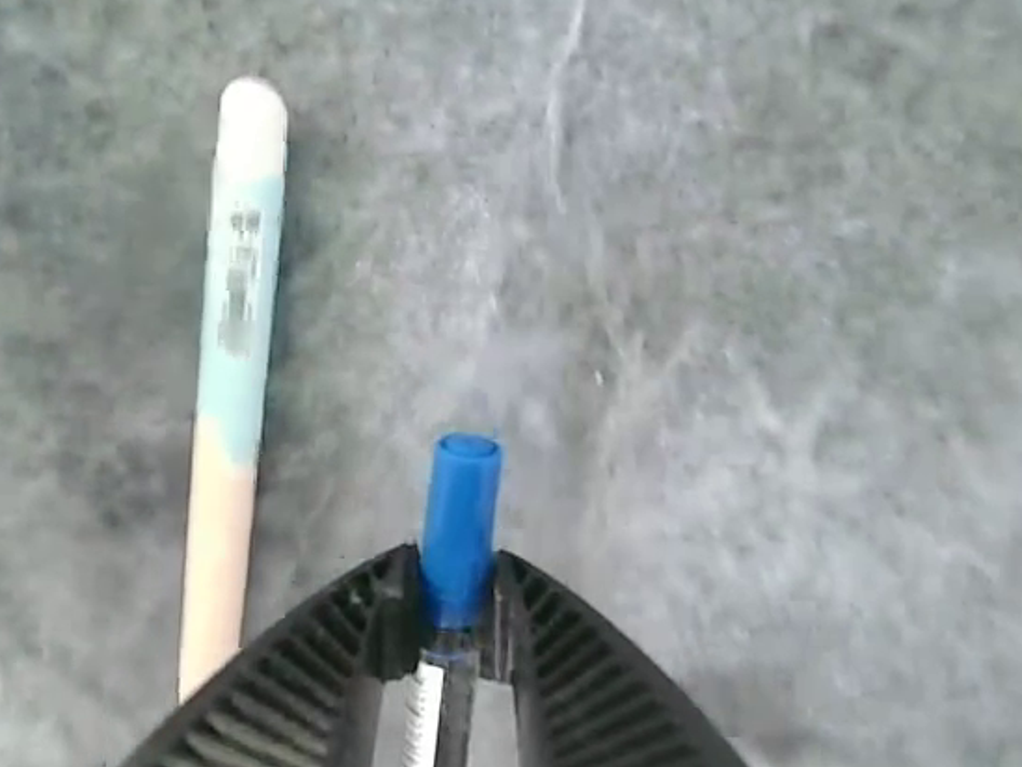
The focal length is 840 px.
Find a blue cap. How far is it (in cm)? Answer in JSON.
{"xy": [458, 505], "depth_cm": 12.4}
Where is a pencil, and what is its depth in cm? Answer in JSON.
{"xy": [235, 349], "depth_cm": 15.7}
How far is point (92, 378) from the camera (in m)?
0.176
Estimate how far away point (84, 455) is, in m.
0.182
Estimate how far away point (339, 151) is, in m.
0.161
